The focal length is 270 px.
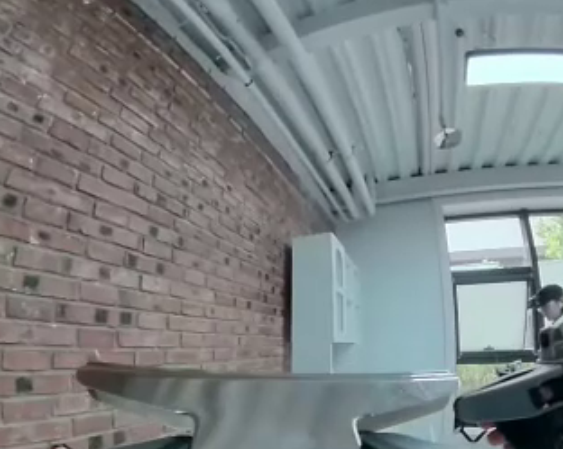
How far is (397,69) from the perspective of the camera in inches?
68.75

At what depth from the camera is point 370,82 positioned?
1858mm

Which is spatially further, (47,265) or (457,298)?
(457,298)

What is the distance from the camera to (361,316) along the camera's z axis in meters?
2.394

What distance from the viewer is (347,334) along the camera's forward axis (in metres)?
1.668

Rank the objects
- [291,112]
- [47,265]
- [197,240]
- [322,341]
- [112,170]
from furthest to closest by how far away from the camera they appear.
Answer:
[291,112]
[322,341]
[197,240]
[112,170]
[47,265]

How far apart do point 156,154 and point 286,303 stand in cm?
110.6

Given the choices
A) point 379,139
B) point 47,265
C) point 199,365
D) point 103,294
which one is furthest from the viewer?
point 379,139

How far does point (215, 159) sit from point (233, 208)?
0.773 ft

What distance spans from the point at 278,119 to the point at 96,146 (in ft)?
3.662

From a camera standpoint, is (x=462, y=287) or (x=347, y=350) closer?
(x=347, y=350)

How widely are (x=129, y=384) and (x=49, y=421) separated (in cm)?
67.0

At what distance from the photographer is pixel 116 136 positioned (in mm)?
794

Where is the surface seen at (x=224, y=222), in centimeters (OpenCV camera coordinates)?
(-25.1, -1.3, 121.8)

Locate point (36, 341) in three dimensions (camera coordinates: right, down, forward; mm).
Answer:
(-564, 224, 452)

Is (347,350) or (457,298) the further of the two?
(457,298)

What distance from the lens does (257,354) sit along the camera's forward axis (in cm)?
122.0

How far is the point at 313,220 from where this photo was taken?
233.7 centimetres

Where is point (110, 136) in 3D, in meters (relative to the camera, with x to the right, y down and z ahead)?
(-0.508, -0.295, 0.777)

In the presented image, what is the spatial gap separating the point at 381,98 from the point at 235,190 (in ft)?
4.530

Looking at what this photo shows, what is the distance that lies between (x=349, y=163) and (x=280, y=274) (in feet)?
3.278

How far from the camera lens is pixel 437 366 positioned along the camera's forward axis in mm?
2073

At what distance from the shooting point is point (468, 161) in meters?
2.508
